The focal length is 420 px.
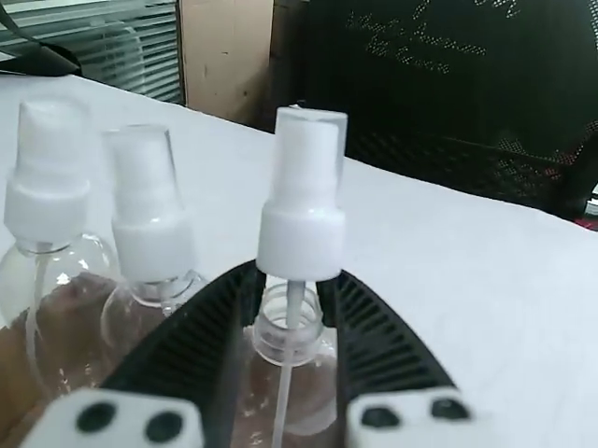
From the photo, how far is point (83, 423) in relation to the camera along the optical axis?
0.073 m

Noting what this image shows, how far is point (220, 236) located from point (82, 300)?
20.2 cm

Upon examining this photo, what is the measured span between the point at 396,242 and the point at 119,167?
0.289 meters

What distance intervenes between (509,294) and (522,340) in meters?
0.049

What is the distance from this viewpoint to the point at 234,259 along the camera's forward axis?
0.335 metres

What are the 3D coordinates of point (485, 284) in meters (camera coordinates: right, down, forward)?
(0.143, 0.048, 0.342)

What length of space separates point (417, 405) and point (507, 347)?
24.2 centimetres

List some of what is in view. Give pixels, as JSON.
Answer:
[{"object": "clear bottle", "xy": [285, 339]}]

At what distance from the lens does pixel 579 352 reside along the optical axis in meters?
0.290

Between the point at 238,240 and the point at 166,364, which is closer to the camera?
the point at 166,364

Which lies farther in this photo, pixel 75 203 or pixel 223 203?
pixel 223 203

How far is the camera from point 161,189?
13.2 cm

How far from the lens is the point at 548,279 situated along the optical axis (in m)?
0.358

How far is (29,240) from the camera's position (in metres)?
0.138

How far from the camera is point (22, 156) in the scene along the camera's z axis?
127mm

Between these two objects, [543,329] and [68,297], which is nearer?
[68,297]

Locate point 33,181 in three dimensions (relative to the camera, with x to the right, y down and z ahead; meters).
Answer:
(-0.083, -0.013, 0.128)

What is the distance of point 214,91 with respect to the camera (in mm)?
1202
